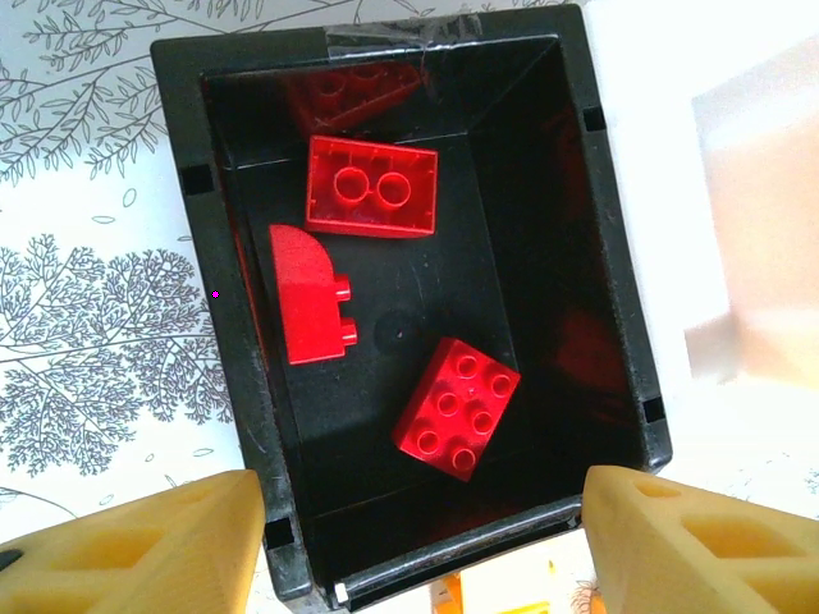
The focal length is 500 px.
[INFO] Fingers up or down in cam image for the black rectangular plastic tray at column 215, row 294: Up.
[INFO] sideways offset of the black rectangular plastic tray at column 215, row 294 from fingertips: Left by 2.0 in.
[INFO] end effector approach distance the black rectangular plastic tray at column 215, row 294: 1.6 in.
